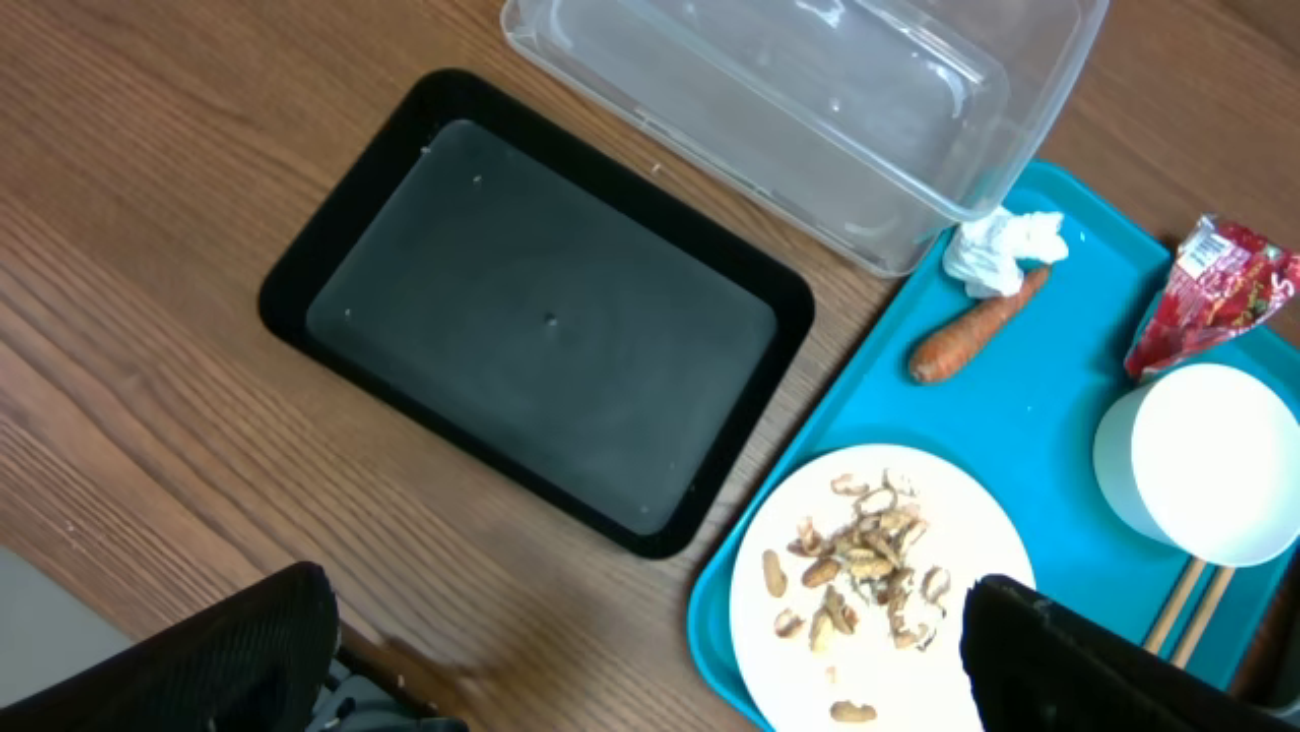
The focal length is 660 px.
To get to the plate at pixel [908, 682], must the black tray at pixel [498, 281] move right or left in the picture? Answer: right
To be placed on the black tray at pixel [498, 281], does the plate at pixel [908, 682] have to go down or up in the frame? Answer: up
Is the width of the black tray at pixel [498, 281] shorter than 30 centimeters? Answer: yes
